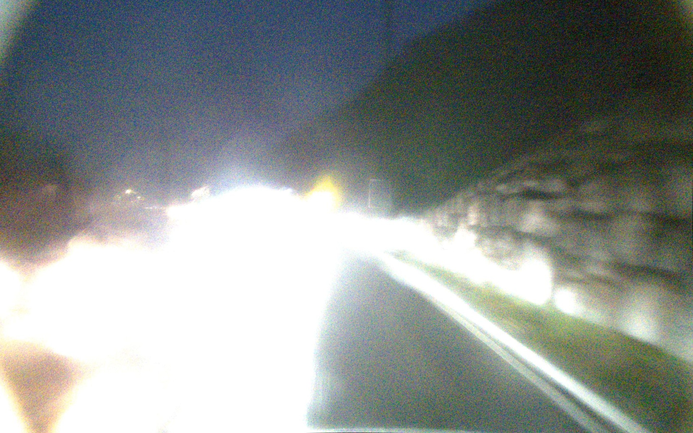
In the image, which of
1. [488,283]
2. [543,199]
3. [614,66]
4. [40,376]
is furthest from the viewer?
[614,66]

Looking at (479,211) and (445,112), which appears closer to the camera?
(479,211)

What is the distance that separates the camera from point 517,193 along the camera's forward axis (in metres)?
10.6

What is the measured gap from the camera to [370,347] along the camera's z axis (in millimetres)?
7030

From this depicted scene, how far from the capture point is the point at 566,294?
315 inches

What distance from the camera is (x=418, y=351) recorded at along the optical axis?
6.75 meters

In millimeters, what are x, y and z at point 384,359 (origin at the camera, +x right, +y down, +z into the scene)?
(358, 1525, 6365)

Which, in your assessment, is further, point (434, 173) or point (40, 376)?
point (434, 173)

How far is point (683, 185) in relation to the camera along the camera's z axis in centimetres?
567

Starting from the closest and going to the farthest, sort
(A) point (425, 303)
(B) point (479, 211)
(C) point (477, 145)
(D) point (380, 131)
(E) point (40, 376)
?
(E) point (40, 376), (A) point (425, 303), (B) point (479, 211), (C) point (477, 145), (D) point (380, 131)

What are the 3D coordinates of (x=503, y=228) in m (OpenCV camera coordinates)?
(3.01, 0.29, 11.58)

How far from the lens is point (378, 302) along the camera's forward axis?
10.6m

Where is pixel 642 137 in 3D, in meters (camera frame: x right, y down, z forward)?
(3.20, -0.80, 6.42)

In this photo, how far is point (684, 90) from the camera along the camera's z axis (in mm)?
5850

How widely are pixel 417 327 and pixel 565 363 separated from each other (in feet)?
8.77

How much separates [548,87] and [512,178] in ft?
42.1

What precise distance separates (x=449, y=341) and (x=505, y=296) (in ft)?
9.44

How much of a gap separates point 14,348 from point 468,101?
3417 centimetres

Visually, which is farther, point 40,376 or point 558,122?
point 558,122

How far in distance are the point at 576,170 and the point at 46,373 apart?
711cm

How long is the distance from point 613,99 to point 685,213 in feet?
45.7

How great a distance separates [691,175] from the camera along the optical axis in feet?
17.7

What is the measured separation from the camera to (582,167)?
7.84 m
